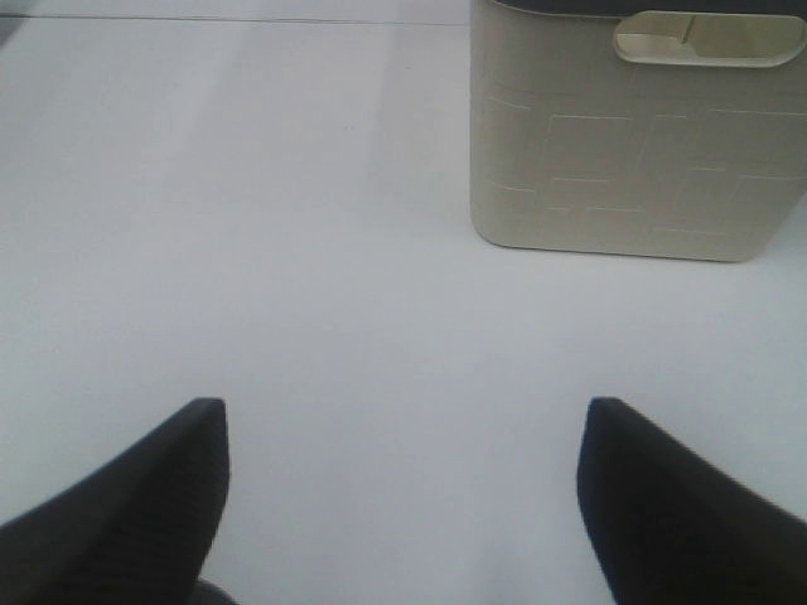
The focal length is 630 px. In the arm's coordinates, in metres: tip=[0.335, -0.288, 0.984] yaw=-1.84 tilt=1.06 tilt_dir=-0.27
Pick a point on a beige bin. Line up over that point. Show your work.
Beige bin: pixel (631, 165)
Going straight down, the gripper lands: below the picture
Error right in the picture ≈ 0.149 m
Error up in the picture ≈ 0.258 m
Picture right, in the arm's axes = (cos(yaw), sin(yaw)) = (cos(-1.84), sin(-1.84)) = (-0.266, -0.964)
Picture up, in the arm's axes = (-sin(yaw), cos(yaw)) = (0.964, -0.266)
Move = error right × picture right + error up × picture up = 0.149 × (-0.266, -0.964) + 0.258 × (0.964, -0.266) = (0.209, -0.212) m
Target = tip + move = (0.335, -0.288) + (0.209, -0.212) = (0.544, -0.500) m
Distance to move = √(0.209² + (-0.212)²) = 0.298 m
Lined up already (within 0.02 m)? 0.298 ≥ 0.02, so no
